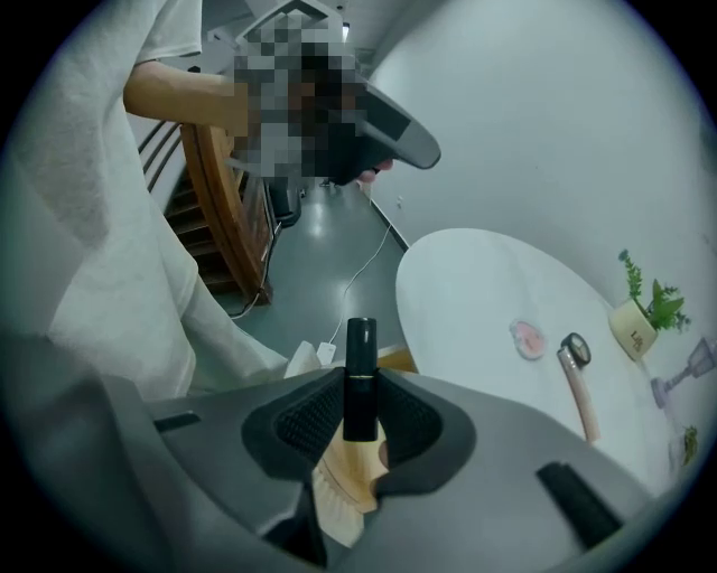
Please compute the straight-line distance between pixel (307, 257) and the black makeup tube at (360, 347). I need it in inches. ~60.8 inches.
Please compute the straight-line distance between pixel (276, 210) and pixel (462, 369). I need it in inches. ~90.0 inches.
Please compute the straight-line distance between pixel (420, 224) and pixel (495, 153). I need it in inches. ~32.0 inches.
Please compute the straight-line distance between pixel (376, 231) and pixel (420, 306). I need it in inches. ~75.1 inches.
